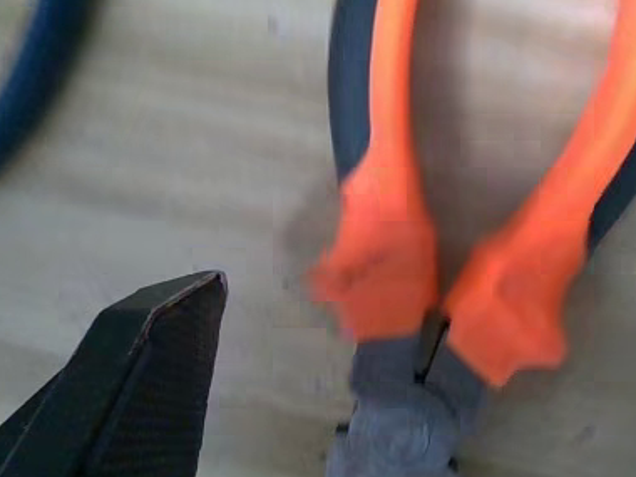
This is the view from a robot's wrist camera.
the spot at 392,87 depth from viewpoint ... 10.2 centimetres
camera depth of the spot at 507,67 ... 11.1 centimetres
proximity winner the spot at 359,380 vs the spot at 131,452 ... the spot at 131,452
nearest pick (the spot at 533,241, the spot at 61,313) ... the spot at 533,241
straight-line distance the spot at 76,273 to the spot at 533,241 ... 8.3 centimetres
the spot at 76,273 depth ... 12.7 centimetres
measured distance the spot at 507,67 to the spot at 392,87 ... 2.4 centimetres
